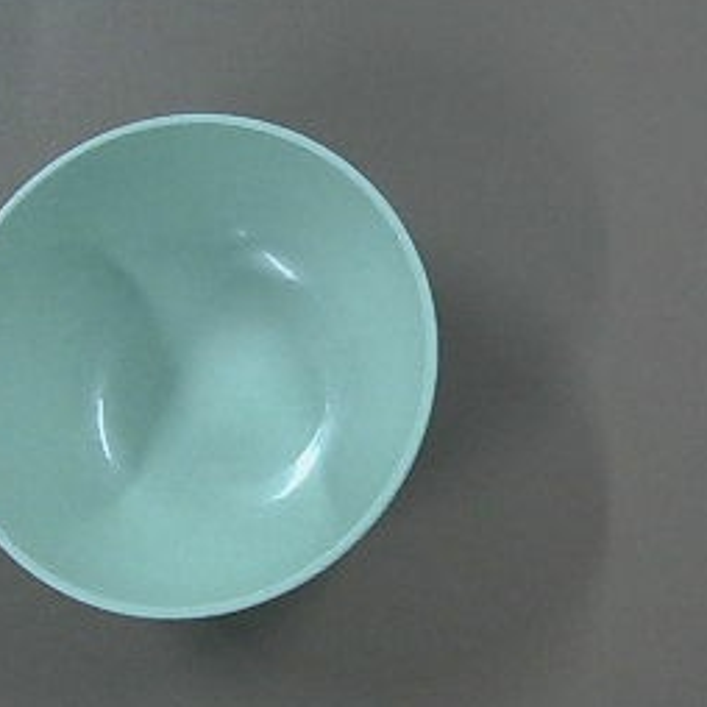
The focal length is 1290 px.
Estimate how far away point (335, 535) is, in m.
0.336
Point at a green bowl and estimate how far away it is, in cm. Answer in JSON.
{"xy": [190, 329], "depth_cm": 38.9}
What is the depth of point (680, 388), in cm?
37.9
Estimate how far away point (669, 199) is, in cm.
38.9
